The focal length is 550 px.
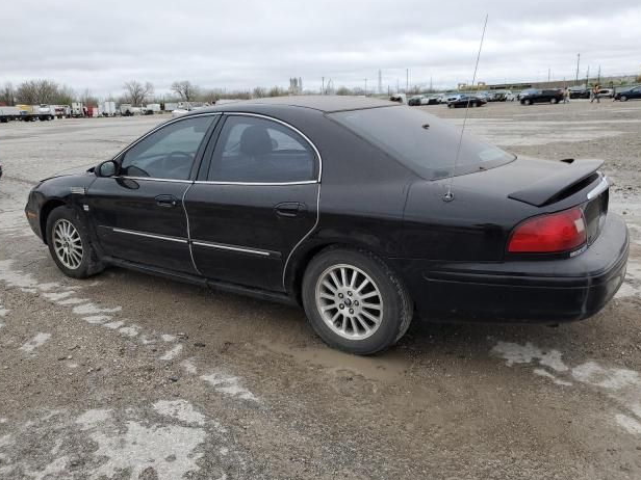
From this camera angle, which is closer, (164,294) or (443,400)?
(443,400)

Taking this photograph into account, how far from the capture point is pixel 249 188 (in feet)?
12.1

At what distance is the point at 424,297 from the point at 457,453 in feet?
2.86

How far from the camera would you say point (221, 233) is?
380 centimetres

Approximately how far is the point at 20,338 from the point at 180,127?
1.92 meters

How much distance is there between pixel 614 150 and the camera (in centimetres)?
1287

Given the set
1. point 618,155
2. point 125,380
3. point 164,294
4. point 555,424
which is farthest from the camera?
point 618,155

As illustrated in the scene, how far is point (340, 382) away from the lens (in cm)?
317

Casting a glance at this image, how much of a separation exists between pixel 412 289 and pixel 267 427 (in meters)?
1.09

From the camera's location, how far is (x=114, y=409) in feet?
9.72

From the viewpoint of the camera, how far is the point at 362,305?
333cm

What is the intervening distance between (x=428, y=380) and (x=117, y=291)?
2.90m

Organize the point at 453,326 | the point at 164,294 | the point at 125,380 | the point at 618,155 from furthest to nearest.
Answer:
1. the point at 618,155
2. the point at 164,294
3. the point at 453,326
4. the point at 125,380

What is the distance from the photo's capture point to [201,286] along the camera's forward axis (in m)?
4.15

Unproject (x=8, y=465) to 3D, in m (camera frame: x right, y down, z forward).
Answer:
(-1.44, 1.04, 2.53)

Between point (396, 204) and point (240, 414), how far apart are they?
1.41 metres

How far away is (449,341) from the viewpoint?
3.64m

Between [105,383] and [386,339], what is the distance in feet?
5.51

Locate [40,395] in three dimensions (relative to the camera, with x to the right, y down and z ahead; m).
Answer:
(-1.60, 0.89, 3.14)

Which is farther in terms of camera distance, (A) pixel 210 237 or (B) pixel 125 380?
(A) pixel 210 237

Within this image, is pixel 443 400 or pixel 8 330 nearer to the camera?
pixel 443 400

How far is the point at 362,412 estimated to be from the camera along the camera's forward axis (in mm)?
2877

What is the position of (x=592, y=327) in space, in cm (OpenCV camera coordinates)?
(184, 59, 370)
